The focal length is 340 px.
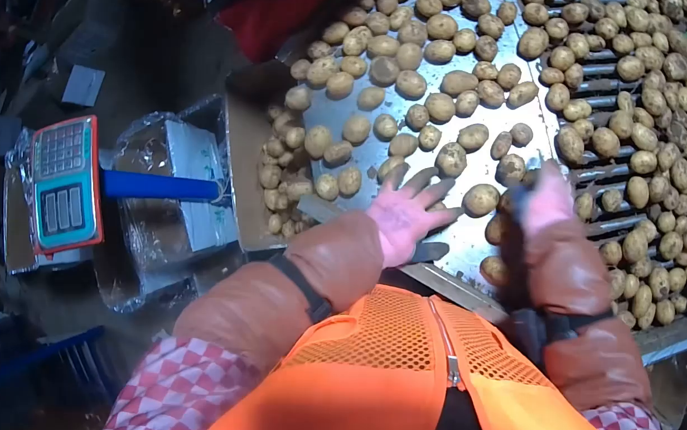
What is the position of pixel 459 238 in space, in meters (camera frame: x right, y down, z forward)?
(0.186, 0.037, 0.530)

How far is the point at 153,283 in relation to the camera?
3.023 feet

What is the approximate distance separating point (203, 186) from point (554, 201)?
35.23 inches

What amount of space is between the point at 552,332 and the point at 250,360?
33.7cm

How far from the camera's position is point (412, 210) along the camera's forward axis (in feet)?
1.514

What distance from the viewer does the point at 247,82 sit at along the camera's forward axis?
76.9 cm

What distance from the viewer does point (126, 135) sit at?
889 mm

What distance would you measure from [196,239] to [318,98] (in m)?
0.545

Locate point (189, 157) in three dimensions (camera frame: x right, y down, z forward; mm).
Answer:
(-465, -175, 952)

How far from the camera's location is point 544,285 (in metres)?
0.335

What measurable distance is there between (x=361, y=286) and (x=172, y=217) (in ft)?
3.060

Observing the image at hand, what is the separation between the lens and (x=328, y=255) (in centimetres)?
39.0

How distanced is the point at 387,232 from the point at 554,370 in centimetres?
27.4

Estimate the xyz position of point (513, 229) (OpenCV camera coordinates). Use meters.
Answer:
(0.261, 0.022, 0.483)

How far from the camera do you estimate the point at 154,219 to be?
1041 millimetres

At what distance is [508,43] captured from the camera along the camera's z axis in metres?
0.493

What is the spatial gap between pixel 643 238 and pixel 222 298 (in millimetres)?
596

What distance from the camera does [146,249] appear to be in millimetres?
915
